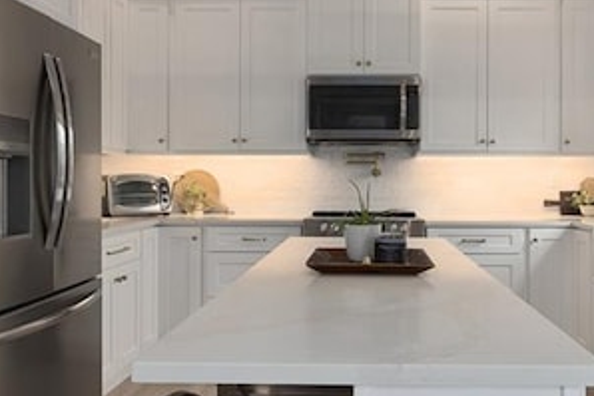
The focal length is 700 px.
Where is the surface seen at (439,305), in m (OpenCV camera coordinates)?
(0.32, 0.24, 1.51)

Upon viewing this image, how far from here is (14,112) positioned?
2.48m

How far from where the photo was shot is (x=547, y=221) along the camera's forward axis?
14.3 ft

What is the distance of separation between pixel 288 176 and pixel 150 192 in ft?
3.30

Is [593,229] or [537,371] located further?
[593,229]

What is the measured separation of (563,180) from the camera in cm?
498

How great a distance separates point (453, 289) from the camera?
1714 mm

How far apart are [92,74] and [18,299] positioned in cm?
109

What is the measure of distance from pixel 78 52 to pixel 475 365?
94.5 inches

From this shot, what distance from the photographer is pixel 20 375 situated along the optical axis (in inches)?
99.1

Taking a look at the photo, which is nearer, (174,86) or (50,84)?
(50,84)

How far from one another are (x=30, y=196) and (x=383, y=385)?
188cm

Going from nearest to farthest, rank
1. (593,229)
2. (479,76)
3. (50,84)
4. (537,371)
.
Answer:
(537,371) < (50,84) < (593,229) < (479,76)

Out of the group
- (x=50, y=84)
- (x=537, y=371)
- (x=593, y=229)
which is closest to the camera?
(x=537, y=371)

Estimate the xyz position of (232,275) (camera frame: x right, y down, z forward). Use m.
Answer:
(-0.41, 0.51, 4.63)

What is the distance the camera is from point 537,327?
1.28 m

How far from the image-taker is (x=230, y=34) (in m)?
4.90

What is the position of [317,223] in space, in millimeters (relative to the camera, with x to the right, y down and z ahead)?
(146, 166, 4495)

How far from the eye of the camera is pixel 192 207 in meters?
5.04

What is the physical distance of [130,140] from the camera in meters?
4.98

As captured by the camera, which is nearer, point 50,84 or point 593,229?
point 50,84

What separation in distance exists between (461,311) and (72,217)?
1893 millimetres

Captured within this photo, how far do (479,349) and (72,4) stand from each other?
8.99 feet
